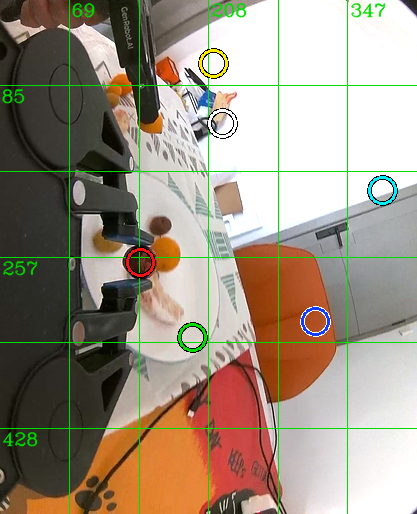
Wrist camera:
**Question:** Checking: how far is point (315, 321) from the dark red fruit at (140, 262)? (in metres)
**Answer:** ~0.70 meters

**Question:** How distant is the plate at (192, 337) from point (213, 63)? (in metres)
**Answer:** ~2.63 meters

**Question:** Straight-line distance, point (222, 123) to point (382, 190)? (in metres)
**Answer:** ~1.39 meters

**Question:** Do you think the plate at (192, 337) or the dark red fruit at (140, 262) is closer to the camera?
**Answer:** the dark red fruit

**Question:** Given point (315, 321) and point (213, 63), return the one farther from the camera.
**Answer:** point (213, 63)

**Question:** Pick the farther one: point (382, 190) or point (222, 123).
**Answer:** point (222, 123)

